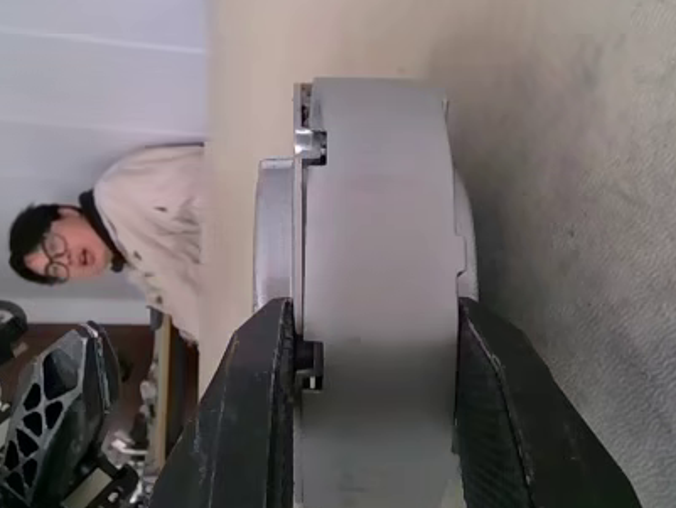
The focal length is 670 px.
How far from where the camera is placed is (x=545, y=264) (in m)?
0.109

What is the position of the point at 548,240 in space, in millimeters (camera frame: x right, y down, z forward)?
(34, -2, 109)

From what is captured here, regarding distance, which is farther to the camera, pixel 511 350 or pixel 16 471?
pixel 16 471

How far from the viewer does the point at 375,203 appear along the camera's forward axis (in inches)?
3.70

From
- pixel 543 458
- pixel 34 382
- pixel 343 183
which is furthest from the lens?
pixel 34 382

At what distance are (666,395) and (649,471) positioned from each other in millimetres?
11

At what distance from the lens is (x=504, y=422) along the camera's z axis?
7.5 centimetres

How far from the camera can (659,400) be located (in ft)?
0.291

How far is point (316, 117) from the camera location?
101 mm

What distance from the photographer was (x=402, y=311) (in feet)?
0.299

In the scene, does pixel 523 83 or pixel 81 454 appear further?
pixel 81 454

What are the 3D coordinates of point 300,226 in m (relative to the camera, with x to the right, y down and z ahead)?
(-0.005, -0.004, 0.093)

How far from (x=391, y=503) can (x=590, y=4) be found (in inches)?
3.30

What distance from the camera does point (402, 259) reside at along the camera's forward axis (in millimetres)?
92

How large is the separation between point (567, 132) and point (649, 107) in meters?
0.015

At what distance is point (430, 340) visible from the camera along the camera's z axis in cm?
9.1

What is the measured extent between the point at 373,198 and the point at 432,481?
43 millimetres

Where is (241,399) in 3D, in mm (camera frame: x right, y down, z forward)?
(-11, 16, 74)

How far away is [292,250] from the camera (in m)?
0.094

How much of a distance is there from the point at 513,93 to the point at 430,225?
0.045 metres

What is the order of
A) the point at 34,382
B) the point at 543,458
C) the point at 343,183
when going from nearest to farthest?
the point at 543,458 → the point at 343,183 → the point at 34,382

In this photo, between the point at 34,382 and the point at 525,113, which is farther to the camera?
the point at 34,382

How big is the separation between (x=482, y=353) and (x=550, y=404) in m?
0.010
